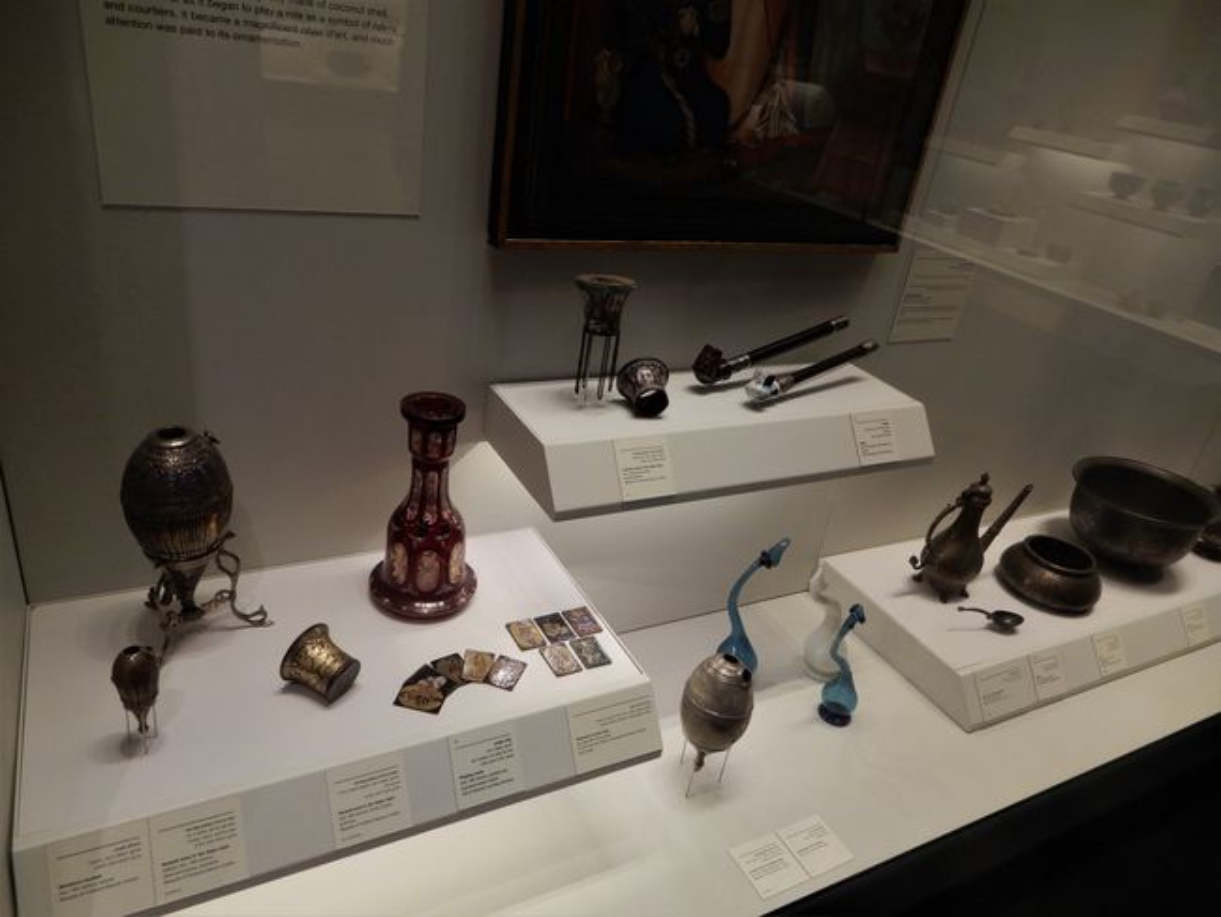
the white display platform at x=699, y=438 camera range: 1.35m
the silver mounted coconut cup at x=177, y=506/the ornate silver pipe at x=742, y=361 farther from lens: the ornate silver pipe
farther one between the spot at pixel x=718, y=726 and the spot at pixel x=551, y=64: the spot at pixel x=718, y=726
the spot at pixel x=611, y=404 distance to camera: 1.39m
est. distance the silver mounted coconut cup at x=177, y=506 to the white display platform at x=699, y=438: 0.60m
estimated depth of the spot at pixel x=378, y=406: 1.35m
